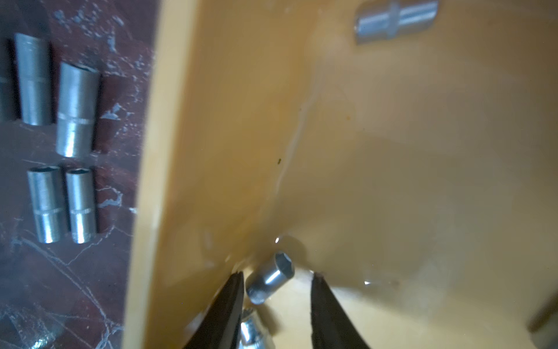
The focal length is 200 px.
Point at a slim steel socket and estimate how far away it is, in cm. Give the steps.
Pixel: (78, 78)
Opposite edges: (74, 157), (80, 66)
Size in the image = sqrt((80 - 74)**2 + (157 - 66)**2) = 91 px
Actual size ~ 4.8 cm
Distance from the camera = focal length * actual size / size in the image = 200 * 4.8 / 91 = 10.5 cm
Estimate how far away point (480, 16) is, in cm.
6.6
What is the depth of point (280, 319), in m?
0.112
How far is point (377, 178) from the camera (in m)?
0.084
